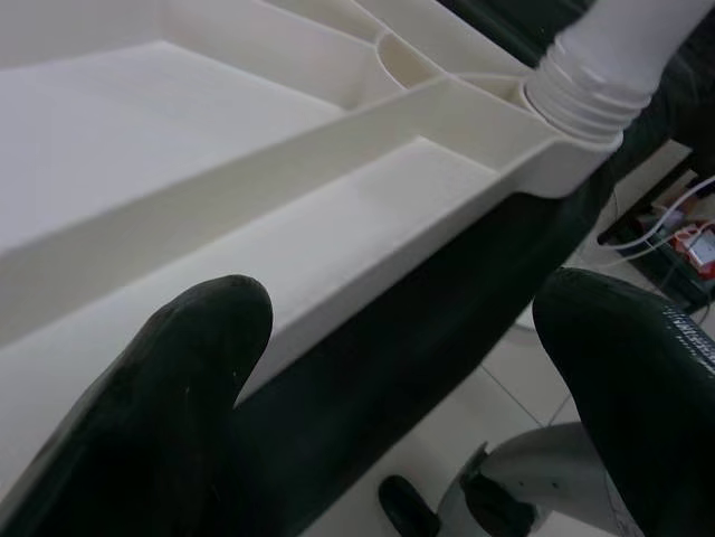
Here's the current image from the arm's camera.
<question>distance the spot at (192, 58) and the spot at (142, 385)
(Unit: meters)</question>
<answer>Somewhere around 0.23 meters.</answer>
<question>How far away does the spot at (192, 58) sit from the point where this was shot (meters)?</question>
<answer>That's 0.24 meters.</answer>
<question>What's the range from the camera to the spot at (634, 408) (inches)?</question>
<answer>Approximately 3 inches.</answer>
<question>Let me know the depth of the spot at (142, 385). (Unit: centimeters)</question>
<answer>Maybe 6 centimeters.</answer>
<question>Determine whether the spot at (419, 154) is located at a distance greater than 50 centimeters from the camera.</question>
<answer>Nope</answer>
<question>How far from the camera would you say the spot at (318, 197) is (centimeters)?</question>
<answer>19 centimeters or so.</answer>
